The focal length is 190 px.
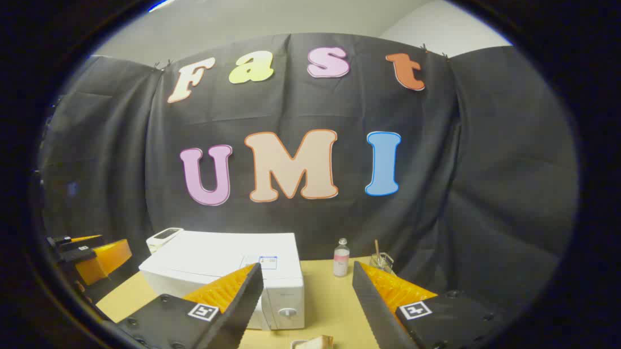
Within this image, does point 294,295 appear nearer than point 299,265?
Yes

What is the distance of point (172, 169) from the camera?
0.68m

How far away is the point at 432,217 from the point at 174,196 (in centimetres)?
126.9

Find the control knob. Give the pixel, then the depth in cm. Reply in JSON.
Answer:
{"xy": [286, 312], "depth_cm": 29.6}

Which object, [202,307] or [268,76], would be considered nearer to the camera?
[202,307]

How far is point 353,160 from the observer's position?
0.71 m

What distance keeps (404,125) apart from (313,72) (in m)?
0.47

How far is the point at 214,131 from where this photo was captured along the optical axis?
0.68 meters

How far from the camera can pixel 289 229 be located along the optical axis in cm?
73.5

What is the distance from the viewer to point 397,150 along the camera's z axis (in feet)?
2.32

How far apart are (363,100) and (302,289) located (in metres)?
0.77

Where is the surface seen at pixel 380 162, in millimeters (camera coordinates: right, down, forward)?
(286, -59, 712)

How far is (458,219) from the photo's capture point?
2.082 ft

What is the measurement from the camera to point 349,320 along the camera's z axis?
0.37 m

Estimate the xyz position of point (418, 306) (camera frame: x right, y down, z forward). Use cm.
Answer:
(5.7, 7.5, 5.5)

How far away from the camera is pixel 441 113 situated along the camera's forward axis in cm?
67.8

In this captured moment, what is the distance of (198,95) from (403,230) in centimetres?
120.7

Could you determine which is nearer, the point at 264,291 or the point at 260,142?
the point at 264,291
